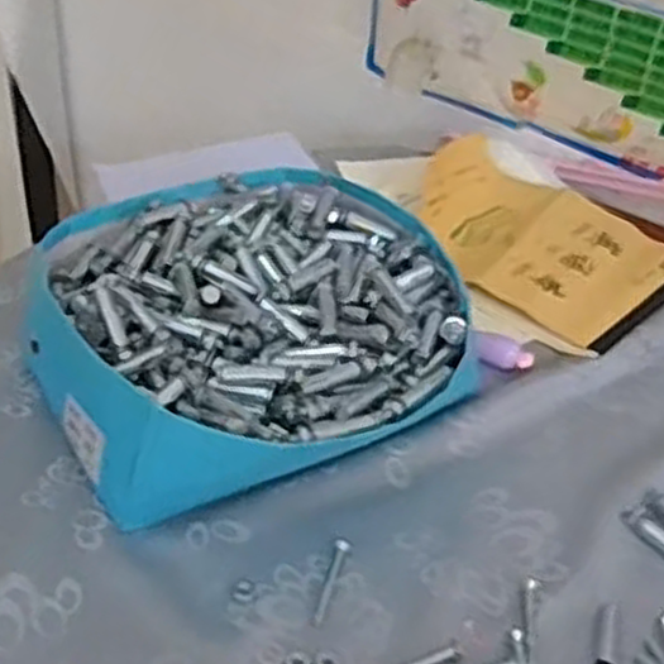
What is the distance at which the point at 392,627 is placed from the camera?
1.863 feet

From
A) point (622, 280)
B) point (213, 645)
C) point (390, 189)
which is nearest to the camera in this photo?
point (213, 645)

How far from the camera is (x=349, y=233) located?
28.77 inches

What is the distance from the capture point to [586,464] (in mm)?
679

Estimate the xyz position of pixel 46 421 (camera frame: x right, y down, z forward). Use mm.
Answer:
(-194, 61, 664)

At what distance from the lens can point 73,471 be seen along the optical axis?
0.631m

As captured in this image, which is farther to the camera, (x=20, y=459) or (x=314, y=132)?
(x=314, y=132)

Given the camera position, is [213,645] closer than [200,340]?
Yes

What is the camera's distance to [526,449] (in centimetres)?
68.5

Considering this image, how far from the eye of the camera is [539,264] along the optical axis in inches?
32.61

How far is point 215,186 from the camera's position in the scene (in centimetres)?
77.5

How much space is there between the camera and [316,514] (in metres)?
0.624

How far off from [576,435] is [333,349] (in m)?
0.184

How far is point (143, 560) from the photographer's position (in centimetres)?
58.8

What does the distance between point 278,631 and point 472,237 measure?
434mm

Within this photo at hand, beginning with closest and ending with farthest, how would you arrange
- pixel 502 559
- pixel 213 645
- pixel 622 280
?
1. pixel 213 645
2. pixel 502 559
3. pixel 622 280

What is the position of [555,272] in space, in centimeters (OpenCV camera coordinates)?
(18.0, -4.9, 82.3)

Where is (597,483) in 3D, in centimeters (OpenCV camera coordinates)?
(17.0, 9.7, 66.7)

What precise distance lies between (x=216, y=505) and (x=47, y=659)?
0.140 meters

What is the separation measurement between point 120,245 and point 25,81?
30.61 inches

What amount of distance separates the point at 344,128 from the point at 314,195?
14.18 inches

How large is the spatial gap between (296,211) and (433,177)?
195mm
